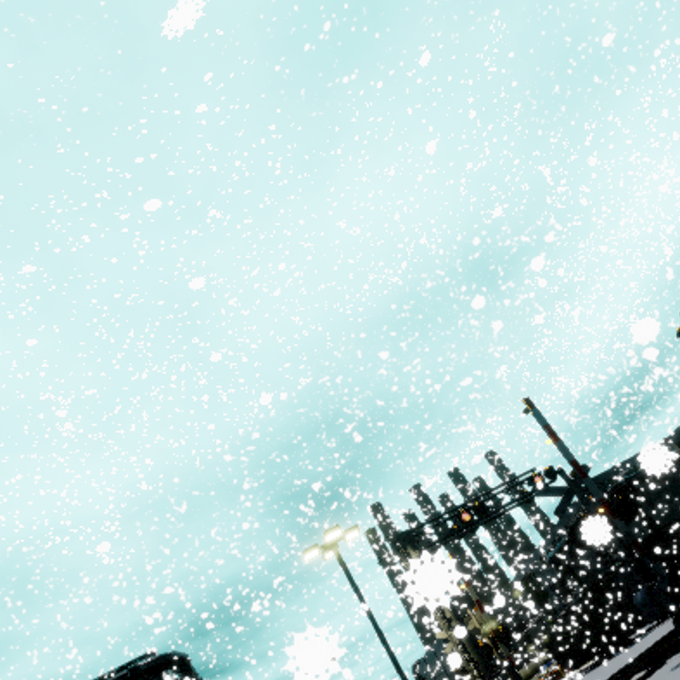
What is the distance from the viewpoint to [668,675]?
10.2m

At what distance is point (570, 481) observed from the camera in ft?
44.0

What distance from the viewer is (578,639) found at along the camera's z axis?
1456 inches

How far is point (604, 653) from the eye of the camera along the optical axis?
3480 cm

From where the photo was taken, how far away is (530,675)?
218ft

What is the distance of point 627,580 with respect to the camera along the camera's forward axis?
41070 millimetres

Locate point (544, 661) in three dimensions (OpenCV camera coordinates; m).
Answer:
(28.03, 44.36, 67.60)

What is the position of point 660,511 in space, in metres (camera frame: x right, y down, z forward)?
(25.41, 13.65, 39.27)

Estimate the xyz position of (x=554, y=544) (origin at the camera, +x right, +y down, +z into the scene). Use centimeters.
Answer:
(2037, 1946, 4786)

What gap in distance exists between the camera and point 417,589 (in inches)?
41.7

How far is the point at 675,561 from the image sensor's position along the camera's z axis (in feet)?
111

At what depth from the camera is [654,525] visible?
37708mm
